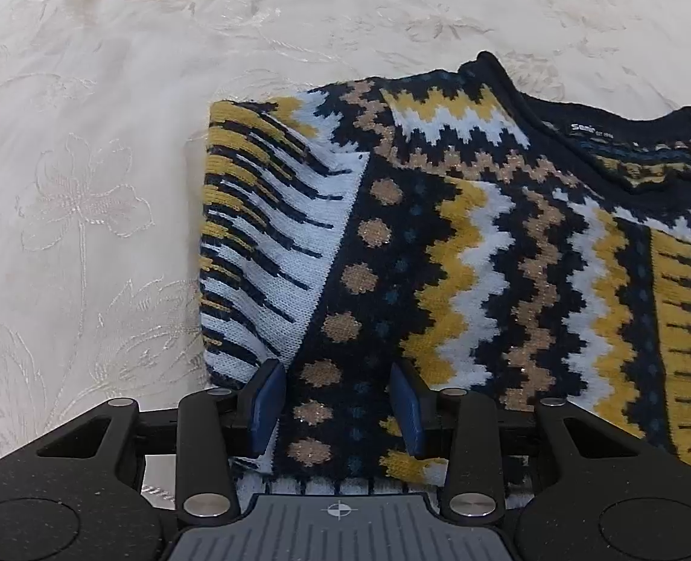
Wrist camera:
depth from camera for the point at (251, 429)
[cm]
It's about 9.3 centimeters away.
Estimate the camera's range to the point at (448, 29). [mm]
The point at (448, 29) sits about 257 millimeters away.
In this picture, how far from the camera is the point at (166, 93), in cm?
Somewhere near 20.9 centimeters.
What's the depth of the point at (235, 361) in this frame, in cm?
About 13.6 centimeters.
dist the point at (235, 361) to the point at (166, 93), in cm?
Estimated: 15.4 centimeters.
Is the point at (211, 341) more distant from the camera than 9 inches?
no
